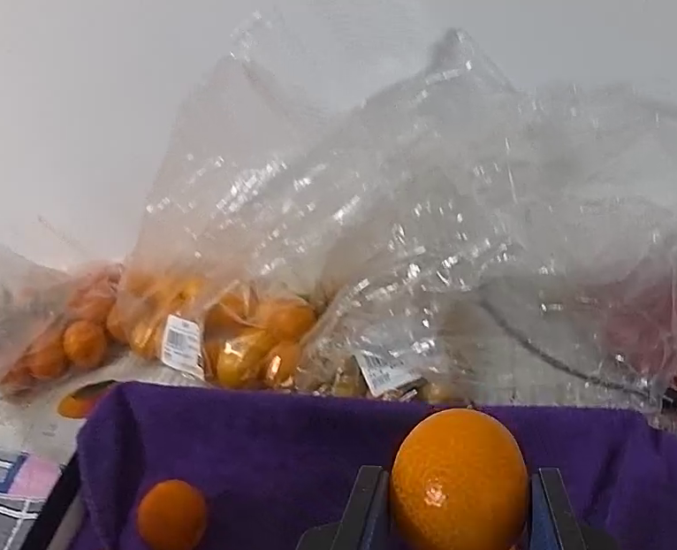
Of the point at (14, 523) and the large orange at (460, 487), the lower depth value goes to the large orange at (460, 487).
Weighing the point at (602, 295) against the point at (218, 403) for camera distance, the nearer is the point at (602, 295).
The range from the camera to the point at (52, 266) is 52.9 cm.
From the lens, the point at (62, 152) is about 45.2 cm away.
